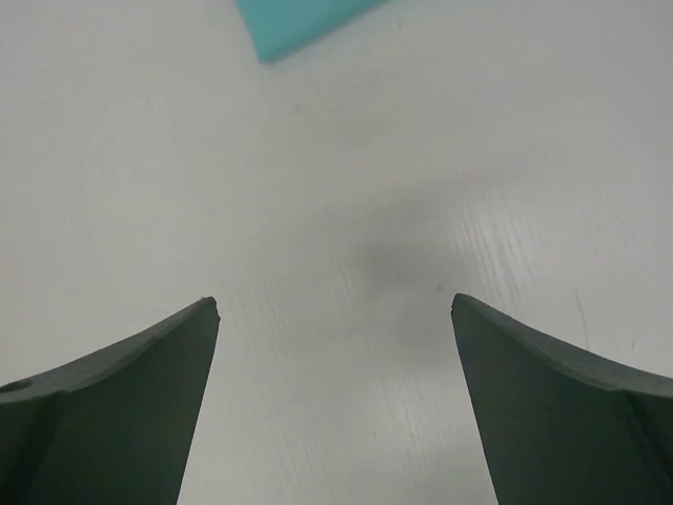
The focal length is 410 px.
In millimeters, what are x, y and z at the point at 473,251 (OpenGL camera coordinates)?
(97, 4, -293)

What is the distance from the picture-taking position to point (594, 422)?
68 millimetres

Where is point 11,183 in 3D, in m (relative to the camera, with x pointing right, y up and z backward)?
(-0.331, 0.074, -0.403)

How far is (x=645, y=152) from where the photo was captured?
0.275m

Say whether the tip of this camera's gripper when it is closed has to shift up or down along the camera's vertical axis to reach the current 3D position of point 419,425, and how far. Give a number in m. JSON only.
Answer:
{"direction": "down", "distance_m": 0.110}

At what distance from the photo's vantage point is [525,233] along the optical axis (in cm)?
28.6

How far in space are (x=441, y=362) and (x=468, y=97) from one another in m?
0.197

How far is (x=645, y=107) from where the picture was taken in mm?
278

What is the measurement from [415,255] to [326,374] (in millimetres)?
119

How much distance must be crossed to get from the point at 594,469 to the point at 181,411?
0.098 metres

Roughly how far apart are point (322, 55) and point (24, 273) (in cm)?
35.5

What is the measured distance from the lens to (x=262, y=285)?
0.340 m

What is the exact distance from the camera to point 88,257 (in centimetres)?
38.3

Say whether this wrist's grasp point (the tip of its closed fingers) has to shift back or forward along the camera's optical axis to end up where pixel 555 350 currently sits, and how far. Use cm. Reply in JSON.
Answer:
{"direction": "back", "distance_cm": 5.9}

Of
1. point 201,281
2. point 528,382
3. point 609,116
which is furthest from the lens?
point 201,281

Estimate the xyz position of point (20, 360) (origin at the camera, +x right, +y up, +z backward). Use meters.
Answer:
(-0.315, -0.102, -0.396)

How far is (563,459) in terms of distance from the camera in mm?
77

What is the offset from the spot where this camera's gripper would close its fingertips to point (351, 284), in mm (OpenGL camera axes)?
(11, -4, -166)

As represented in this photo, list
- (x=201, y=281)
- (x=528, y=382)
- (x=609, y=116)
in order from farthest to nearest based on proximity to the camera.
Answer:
(x=201, y=281), (x=609, y=116), (x=528, y=382)

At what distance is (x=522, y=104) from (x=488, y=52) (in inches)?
1.89

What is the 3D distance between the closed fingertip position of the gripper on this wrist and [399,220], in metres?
0.170

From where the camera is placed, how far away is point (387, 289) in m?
0.309

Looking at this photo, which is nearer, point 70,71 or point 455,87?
point 455,87

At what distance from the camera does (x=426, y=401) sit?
0.303 m

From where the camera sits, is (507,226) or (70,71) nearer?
(507,226)

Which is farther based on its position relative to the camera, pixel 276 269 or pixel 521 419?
pixel 276 269

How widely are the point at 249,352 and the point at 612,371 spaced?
30.4 cm
